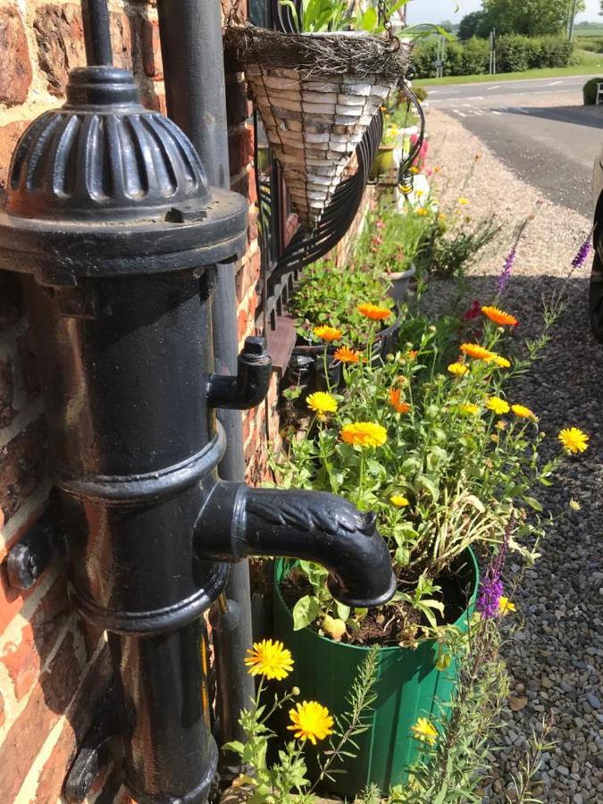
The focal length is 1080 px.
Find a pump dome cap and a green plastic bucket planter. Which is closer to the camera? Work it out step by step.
Pump dome cap: pixel (104, 157), depth ≈ 93.6 cm
Green plastic bucket planter: pixel (392, 690), depth ≈ 163.3 cm
Comparison: 93.6 < 163.3
Closer to the camera: pump dome cap
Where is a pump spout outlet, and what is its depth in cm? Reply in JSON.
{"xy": [298, 536], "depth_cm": 109.0}
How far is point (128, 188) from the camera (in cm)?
93.8
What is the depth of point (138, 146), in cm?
94.8
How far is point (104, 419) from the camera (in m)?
1.001
